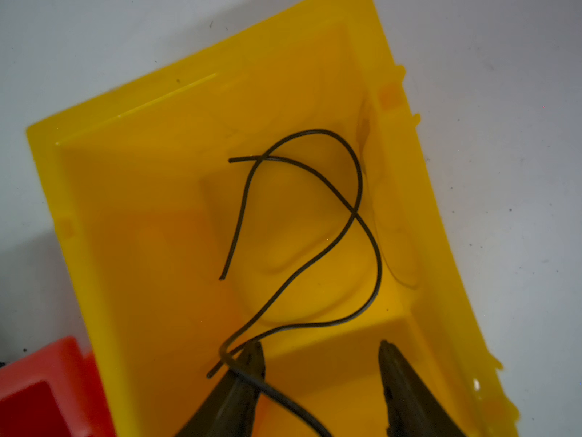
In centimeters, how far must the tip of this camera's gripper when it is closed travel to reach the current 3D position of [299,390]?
7.4

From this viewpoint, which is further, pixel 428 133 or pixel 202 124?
pixel 428 133

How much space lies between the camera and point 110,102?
0.306 feet

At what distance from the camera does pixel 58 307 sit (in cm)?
18.5

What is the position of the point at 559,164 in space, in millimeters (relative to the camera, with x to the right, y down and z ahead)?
(154, -29, 124)

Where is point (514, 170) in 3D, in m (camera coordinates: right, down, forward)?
(0.130, -0.026, 0.129)

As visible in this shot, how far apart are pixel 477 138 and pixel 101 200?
188 millimetres

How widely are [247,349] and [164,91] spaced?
9.0cm

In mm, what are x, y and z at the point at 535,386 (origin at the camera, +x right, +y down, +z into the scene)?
(143, 92, 129)

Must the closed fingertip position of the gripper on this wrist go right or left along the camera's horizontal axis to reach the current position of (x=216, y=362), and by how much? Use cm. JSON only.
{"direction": "left", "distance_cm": 4.7}

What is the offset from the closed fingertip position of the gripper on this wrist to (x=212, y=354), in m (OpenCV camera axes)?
(-0.048, 0.012, 0.030)

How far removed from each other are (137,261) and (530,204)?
0.20 m

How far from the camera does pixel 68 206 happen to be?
0.09 metres

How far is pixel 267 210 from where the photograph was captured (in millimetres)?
152

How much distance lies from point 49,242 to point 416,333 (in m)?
0.25

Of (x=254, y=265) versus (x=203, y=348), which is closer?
(x=203, y=348)

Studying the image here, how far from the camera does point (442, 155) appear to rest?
0.447ft

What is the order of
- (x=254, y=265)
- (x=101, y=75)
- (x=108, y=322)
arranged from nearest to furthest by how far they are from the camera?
(x=108, y=322) < (x=254, y=265) < (x=101, y=75)

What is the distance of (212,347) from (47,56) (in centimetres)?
21.3

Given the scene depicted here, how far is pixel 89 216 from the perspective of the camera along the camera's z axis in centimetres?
9.7

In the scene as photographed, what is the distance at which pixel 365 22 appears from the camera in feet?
0.25

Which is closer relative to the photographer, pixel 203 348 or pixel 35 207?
pixel 203 348

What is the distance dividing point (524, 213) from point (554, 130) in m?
0.05

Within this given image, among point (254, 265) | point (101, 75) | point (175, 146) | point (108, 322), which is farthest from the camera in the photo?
point (101, 75)

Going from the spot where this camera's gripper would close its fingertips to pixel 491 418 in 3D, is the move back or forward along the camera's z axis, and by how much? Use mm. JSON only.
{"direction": "back", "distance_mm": 26}

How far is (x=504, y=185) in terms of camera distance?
0.426ft

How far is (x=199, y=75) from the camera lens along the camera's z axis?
8.7cm
